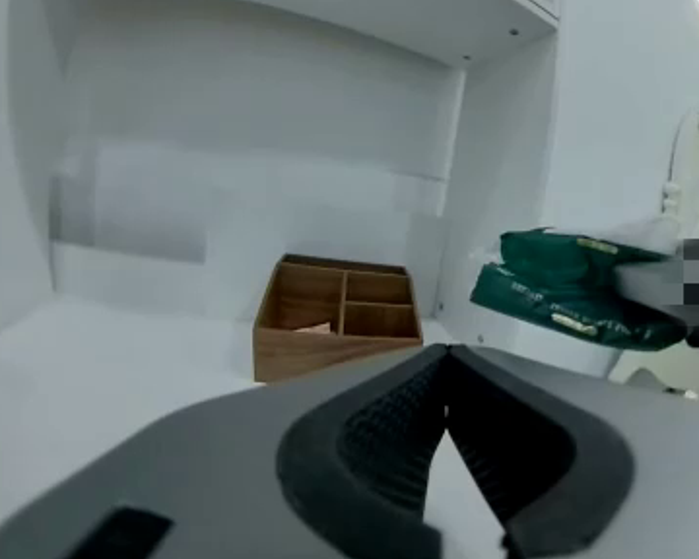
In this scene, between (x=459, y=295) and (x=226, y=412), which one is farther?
(x=459, y=295)

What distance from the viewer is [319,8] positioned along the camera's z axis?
0.345 m

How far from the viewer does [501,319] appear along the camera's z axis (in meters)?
0.379

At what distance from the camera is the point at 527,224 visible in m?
0.321

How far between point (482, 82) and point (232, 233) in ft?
1.598

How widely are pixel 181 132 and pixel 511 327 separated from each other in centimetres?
58.2

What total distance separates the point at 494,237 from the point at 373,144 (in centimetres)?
26.9

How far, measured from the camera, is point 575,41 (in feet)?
1.003

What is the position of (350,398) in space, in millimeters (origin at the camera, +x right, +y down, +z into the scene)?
(-1, 32, 80)

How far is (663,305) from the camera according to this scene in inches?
4.42

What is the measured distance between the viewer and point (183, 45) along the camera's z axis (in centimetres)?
38.3

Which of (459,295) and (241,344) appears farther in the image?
(459,295)

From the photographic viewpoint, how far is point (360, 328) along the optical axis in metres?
0.406

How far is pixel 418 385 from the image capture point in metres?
0.094

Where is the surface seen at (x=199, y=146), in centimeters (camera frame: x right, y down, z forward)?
(-25.6, -20.0, 44.9)

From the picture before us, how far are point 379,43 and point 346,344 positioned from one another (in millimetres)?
492

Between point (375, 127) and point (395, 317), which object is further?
point (375, 127)

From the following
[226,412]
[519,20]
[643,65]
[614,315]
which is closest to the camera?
[226,412]

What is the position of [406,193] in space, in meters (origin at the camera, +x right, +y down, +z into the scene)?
(0.102, -0.159, 0.523)

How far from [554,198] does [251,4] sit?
1.876 feet

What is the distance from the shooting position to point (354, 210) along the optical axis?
1.581ft

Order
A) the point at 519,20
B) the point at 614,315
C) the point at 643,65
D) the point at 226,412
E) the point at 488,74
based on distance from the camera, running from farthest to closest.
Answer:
the point at 643,65
the point at 488,74
the point at 519,20
the point at 614,315
the point at 226,412

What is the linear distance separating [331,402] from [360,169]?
18.64 inches
